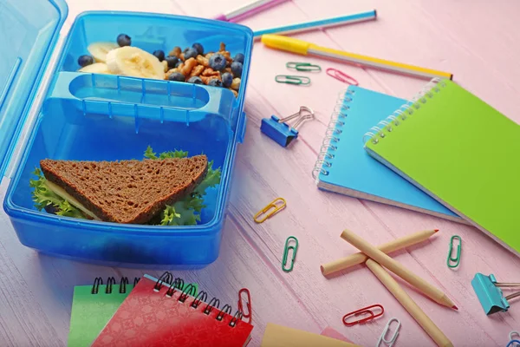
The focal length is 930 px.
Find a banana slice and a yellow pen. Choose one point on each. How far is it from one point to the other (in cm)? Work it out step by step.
Banana slice: pixel (134, 63), depth ≈ 64.6 cm
Yellow pen: pixel (348, 56), depth ≈ 70.8 cm
Gap across the image ≈ 15.4 cm
Depth gap = 70.8 − 64.6 = 6.2 cm
Straight-line distance = √(gap across the image² + depth gap²) = √(15.4² + 6.2²) = 16.6 cm
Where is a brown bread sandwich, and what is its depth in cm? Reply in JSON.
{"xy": [127, 189], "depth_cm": 57.7}
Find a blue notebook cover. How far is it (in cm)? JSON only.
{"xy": [360, 164], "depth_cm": 63.4}
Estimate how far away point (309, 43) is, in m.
0.711
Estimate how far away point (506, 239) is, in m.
0.600
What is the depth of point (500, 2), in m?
0.776
